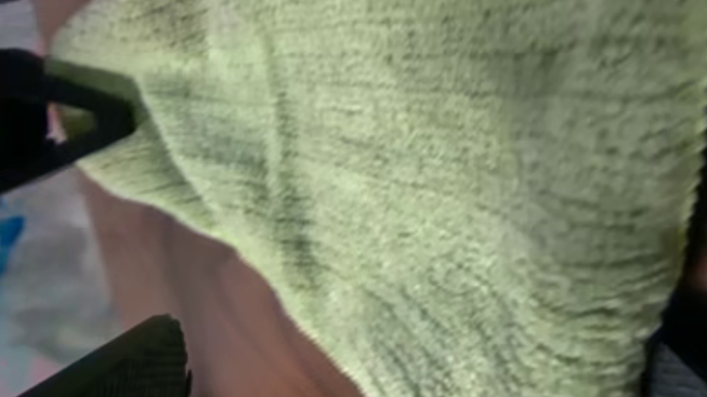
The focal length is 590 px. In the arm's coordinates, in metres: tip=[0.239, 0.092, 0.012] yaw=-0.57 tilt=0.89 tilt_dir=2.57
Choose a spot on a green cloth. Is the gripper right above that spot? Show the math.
Green cloth: pixel (405, 22)
Where the gripper would land: (509, 302)
Offset right in the picture ~ -0.040 m
Offset up in the picture ~ 0.043 m
Picture right, in the arm's axes = (cos(yaw), sin(yaw)) = (cos(-0.57), sin(-0.57)) = (0.842, -0.540)
Picture up, in the arm's axes = (-sin(yaw), cos(yaw)) = (0.540, 0.842)
Move = offset right * picture right + offset up * picture up = -0.040 * (0.842, -0.540) + 0.043 * (0.540, 0.842) = (-0.010, 0.058) m
Target = tip + move = (0.239, 0.092) + (-0.010, 0.058) = (0.229, 0.150) m
Length of the move = sqrt((-0.010)**2 + 0.058**2) = 0.059 m
Lined up (within 0.02 m)? 0.059 >= 0.02, so no
